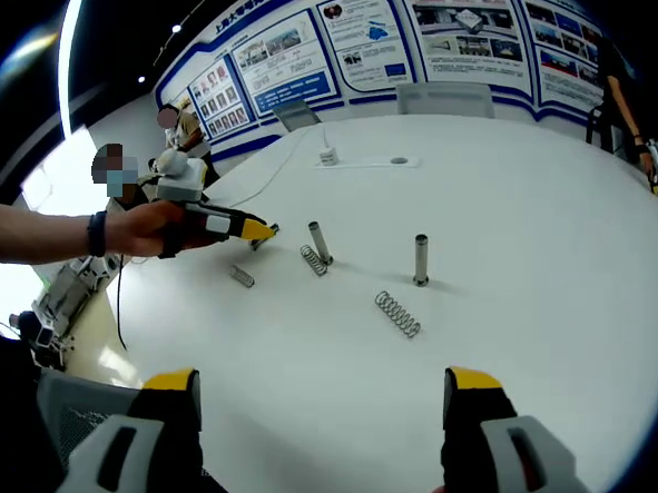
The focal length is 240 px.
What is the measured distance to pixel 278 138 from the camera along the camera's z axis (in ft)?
8.746

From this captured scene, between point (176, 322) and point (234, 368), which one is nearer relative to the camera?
point (234, 368)

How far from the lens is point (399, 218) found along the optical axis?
32.0 cm

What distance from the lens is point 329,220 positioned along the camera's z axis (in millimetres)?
362

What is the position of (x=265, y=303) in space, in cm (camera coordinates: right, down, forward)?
(-7.5, 6.7, 26.4)

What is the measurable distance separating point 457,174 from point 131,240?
53.1 cm

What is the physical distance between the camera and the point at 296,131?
1.115m

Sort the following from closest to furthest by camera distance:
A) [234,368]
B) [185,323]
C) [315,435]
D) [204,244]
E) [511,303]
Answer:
[315,435] → [511,303] → [234,368] → [185,323] → [204,244]

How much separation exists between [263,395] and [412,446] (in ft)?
0.446

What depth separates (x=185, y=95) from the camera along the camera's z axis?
8.726 ft

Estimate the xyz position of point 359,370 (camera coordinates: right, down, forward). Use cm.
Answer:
(2.6, 10.3, 17.6)

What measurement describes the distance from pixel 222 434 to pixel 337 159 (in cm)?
56.8

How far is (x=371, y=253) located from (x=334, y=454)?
8.69 inches

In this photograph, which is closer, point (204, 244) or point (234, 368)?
point (234, 368)

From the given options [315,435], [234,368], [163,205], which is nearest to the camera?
[315,435]

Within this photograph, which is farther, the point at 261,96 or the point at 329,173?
the point at 261,96

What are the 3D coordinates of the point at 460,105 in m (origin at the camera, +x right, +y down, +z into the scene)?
(0.547, -0.601, 0.735)

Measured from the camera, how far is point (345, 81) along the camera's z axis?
6.019ft

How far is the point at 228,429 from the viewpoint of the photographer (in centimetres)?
15.1

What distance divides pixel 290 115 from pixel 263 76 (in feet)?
3.076

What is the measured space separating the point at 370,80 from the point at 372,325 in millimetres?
2236

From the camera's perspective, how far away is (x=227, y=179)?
2.511ft

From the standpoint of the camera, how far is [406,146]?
1.784 ft
